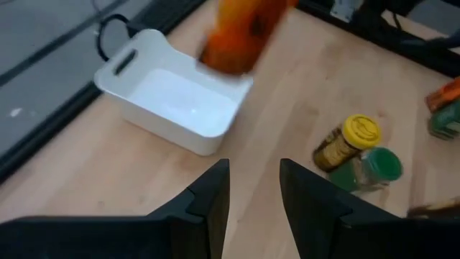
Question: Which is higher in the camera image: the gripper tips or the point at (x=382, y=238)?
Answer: the gripper tips

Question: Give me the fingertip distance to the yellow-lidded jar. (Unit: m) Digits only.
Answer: 0.240

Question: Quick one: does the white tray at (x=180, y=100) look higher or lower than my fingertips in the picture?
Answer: higher

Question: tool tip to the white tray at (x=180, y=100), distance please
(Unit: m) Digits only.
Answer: 0.324

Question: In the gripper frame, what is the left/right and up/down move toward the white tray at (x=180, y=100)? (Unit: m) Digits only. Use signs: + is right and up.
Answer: (-0.102, -0.032)

